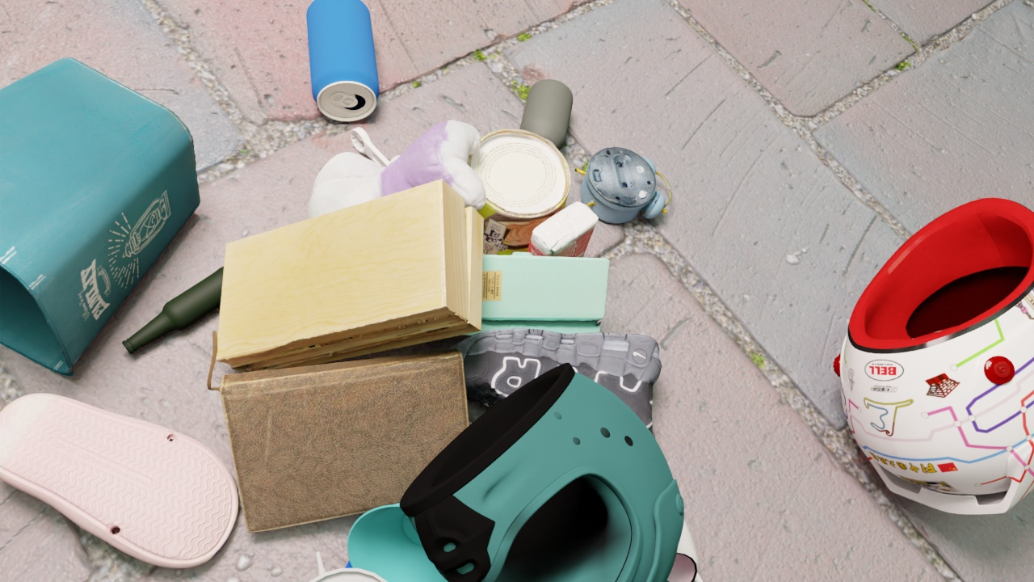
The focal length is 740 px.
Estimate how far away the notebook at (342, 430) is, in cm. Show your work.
Edge pixels: (231, 451), (468, 423)
Actual size ≈ 21.4 cm
Size in pixels = √((468 − 231)² + (451 − 423)²) = 239 px
Depth = focal length × actual size / size in pixels = 740 × 21.4 / 239 = 66.3 cm
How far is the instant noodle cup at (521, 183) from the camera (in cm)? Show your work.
Edge pixels: (519, 129), (519, 250)
Actual size ≈ 13.9 cm
Size in pixels = 250 − 129 = 121 px
Depth = focal length × actual size / size in pixels = 740 × 13.9 / 121 = 85.0 cm
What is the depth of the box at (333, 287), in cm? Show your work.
Edge pixels: (220, 306), (482, 250)
Actual size ≈ 25.4 cm
Size in pixels = √((482 − 220)² + (306 − 250)²) = 268 px
Depth = focal length × actual size / size in pixels = 740 × 25.4 / 268 = 70.1 cm
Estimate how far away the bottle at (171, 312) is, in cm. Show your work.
Edge pixels: (126, 349), (221, 285)
Actual size ≈ 11.5 cm
Size in pixels = √((221 − 126)² + (349 − 285)²) = 115 px
Depth = focal length × actual size / size in pixels = 740 × 11.5 / 115 = 74.0 cm
